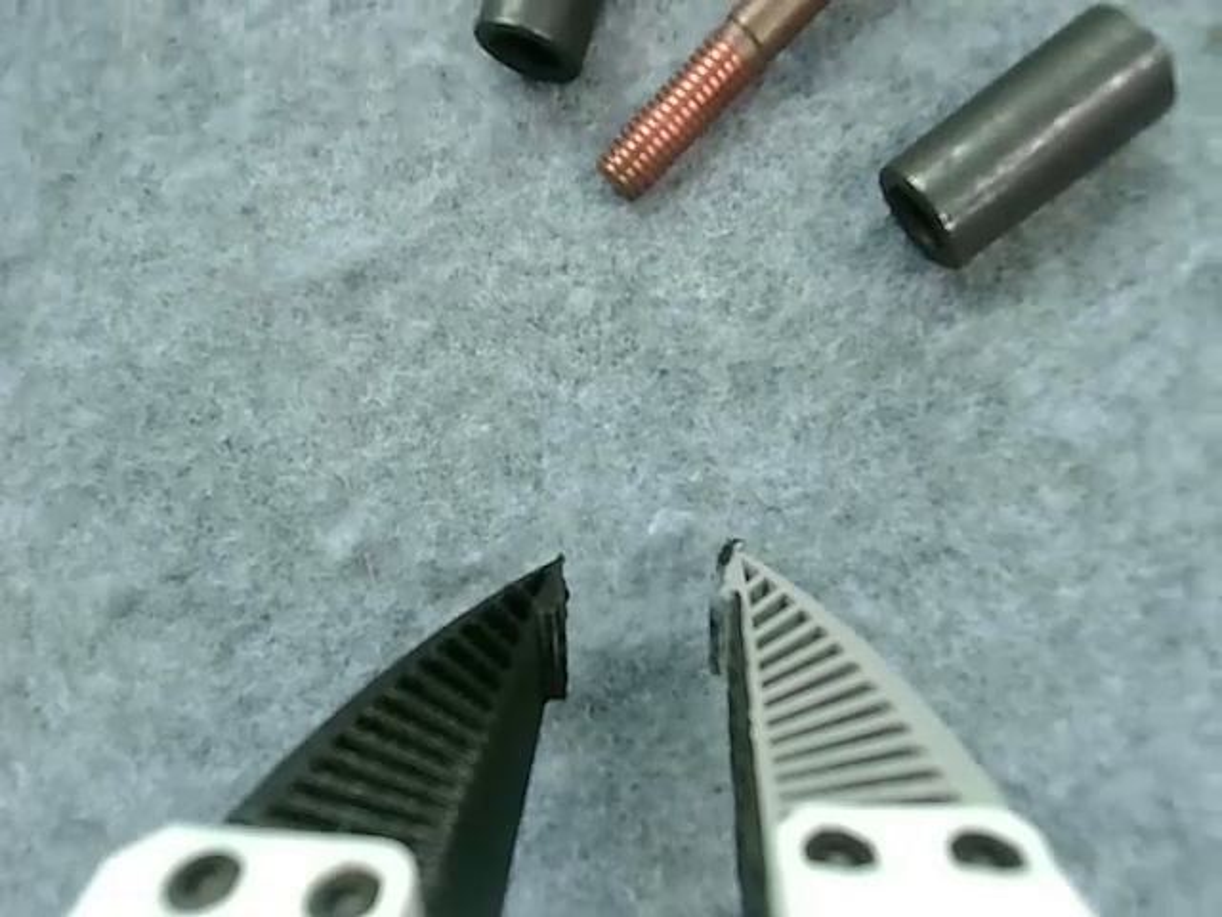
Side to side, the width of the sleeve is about 1.7 cm.
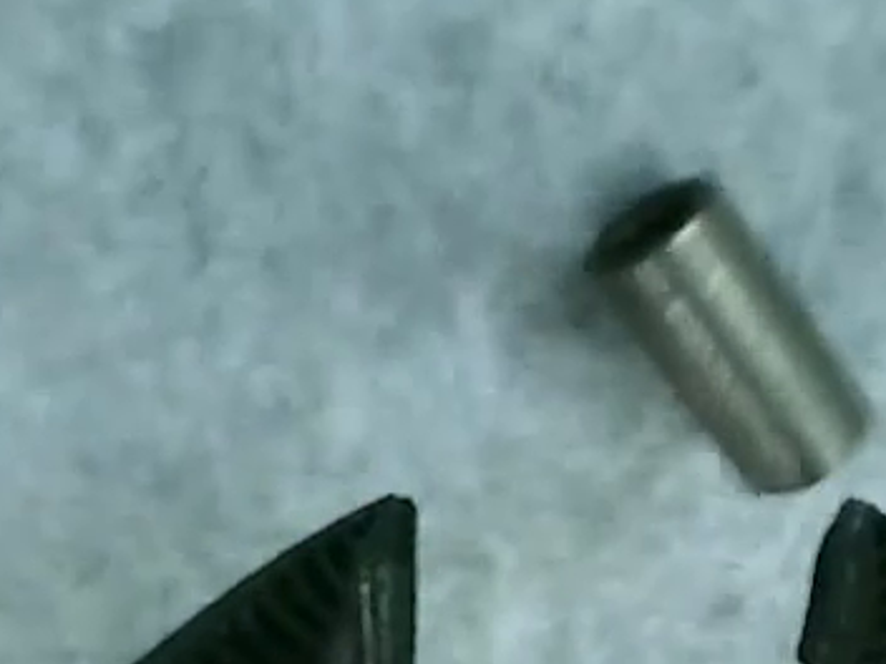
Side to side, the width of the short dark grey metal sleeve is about 1.7 cm.
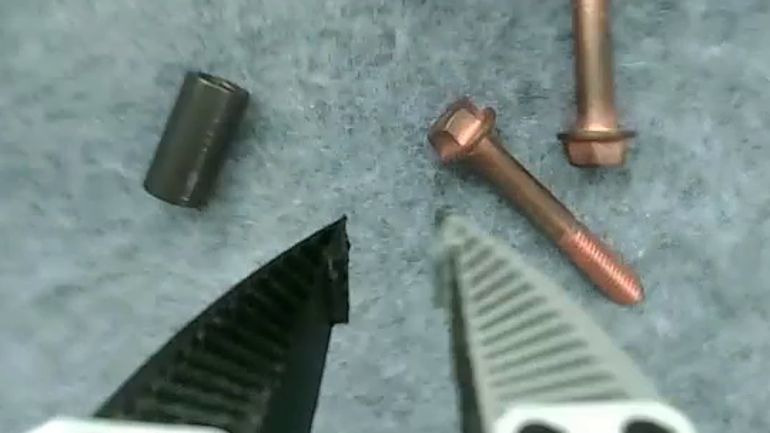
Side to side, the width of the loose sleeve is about 1.7 cm.
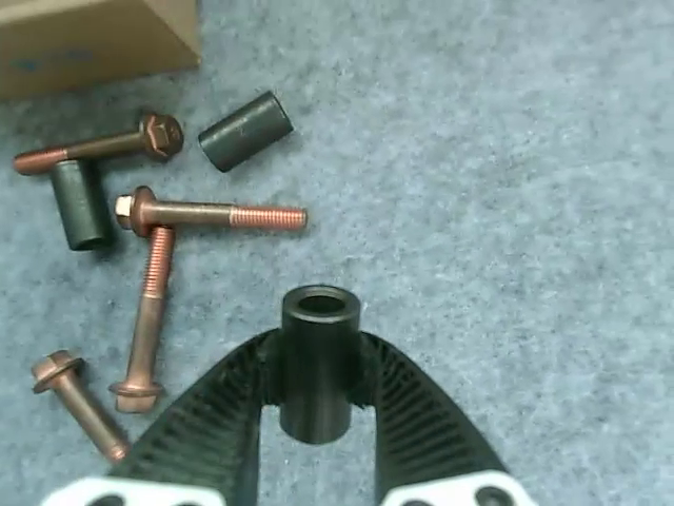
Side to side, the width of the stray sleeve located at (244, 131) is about 1.7 cm.
